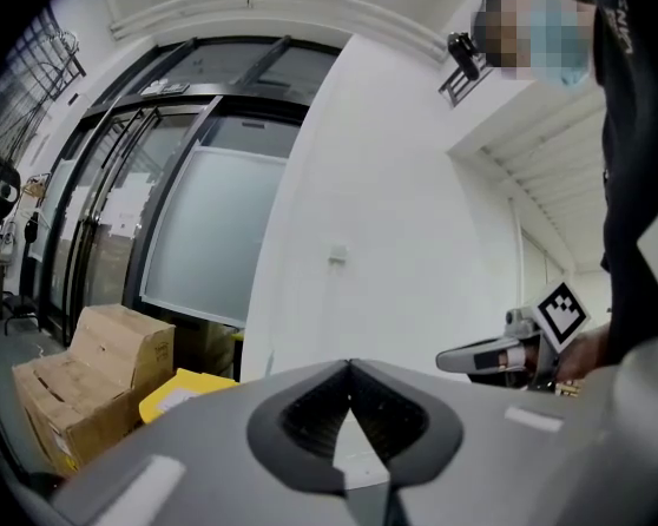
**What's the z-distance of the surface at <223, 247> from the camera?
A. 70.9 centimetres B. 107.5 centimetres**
B. 107.5 centimetres

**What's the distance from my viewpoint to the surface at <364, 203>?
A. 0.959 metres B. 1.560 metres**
A. 0.959 metres

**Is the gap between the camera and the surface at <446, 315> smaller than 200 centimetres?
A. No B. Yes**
B. Yes

